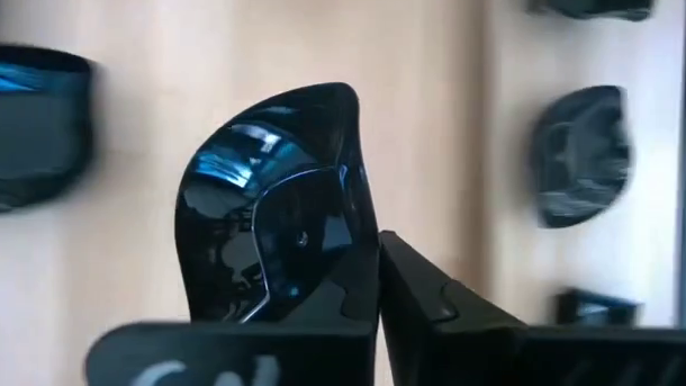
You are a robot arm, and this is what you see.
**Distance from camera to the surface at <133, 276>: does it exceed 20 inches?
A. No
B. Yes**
A

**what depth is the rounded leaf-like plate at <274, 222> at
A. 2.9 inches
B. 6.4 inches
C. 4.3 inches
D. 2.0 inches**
C

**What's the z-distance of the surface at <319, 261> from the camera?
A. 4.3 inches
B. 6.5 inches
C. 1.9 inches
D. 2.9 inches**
A

